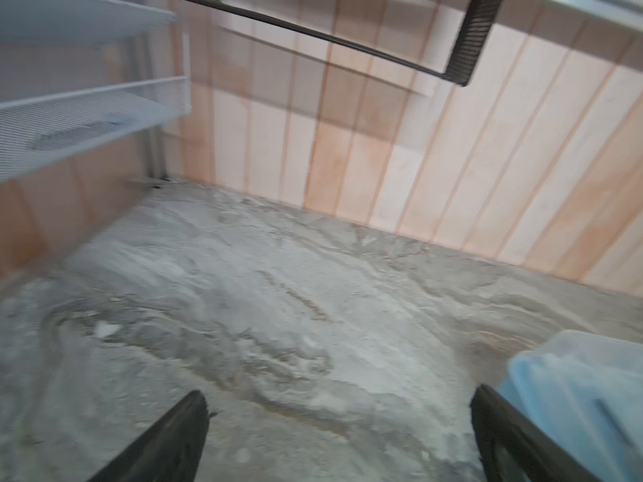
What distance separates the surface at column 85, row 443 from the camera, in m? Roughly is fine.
That's 0.21 meters.

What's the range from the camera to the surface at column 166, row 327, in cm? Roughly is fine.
Approximately 29 centimeters.

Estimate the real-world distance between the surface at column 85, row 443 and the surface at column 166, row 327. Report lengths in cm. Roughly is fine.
Roughly 10 centimeters.

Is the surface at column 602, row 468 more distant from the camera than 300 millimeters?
no

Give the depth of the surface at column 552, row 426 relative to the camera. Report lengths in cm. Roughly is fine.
Around 20 centimeters.

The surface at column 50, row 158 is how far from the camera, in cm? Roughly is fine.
Close to 25 centimeters.

